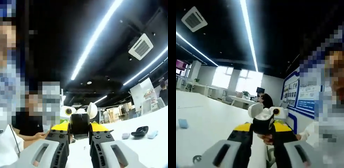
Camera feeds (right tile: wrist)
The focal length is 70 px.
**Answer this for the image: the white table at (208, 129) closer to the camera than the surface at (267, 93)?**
yep

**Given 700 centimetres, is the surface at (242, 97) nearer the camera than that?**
yep

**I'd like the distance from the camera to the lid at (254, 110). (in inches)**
around 5 inches

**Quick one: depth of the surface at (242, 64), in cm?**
around 458 centimetres

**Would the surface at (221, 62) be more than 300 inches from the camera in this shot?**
nope

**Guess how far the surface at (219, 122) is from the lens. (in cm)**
around 36 centimetres

